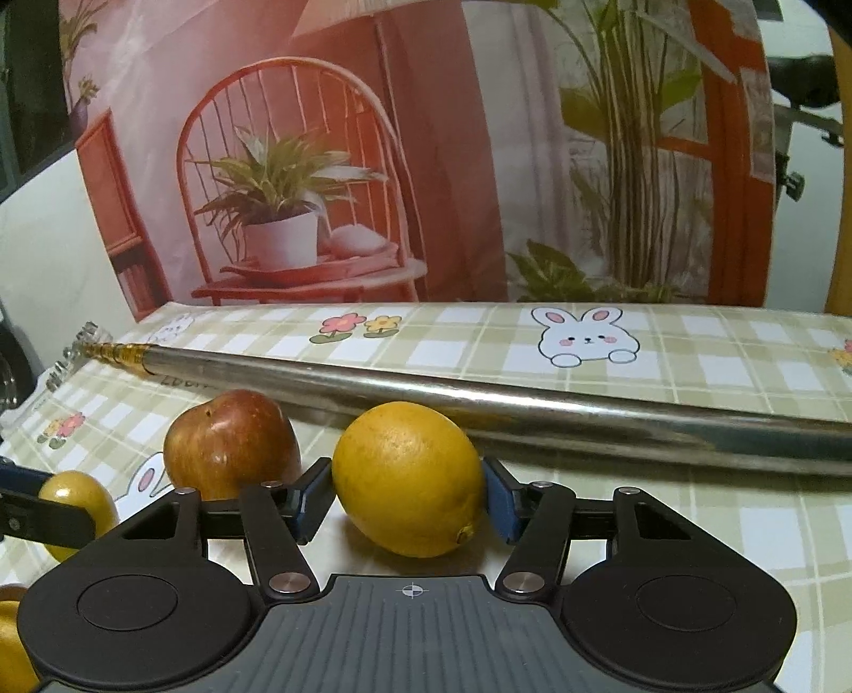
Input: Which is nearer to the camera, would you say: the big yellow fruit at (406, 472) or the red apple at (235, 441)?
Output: The big yellow fruit.
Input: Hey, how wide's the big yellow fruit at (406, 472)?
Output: Approx. 5 centimeters.
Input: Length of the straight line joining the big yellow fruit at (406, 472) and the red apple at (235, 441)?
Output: Approx. 8 centimeters.
